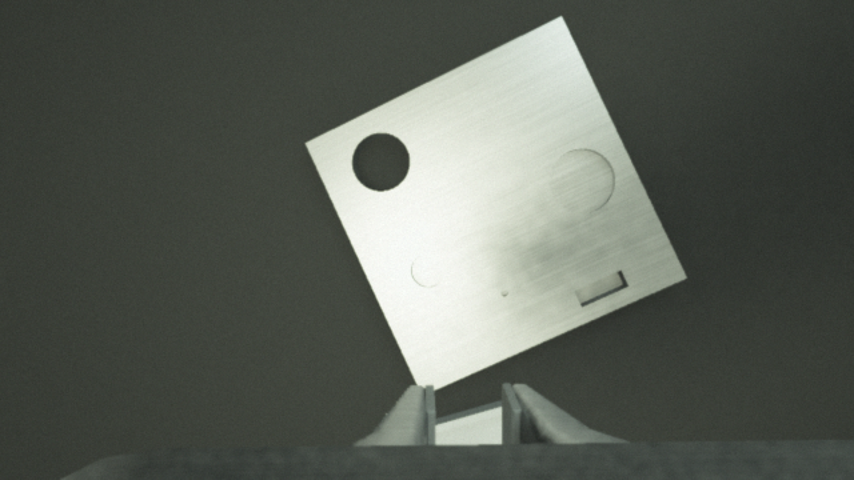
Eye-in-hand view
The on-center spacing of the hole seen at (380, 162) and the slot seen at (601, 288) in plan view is 17 cm.
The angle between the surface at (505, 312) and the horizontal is 0°.
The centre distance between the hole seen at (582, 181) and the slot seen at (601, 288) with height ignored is 7 cm.
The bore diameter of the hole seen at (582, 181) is 4 cm.
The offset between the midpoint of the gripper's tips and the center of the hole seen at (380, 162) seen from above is 11 cm.
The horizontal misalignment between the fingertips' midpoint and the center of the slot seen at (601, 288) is 9 cm.
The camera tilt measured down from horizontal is 85°.
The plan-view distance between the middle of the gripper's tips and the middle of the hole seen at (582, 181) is 11 cm.
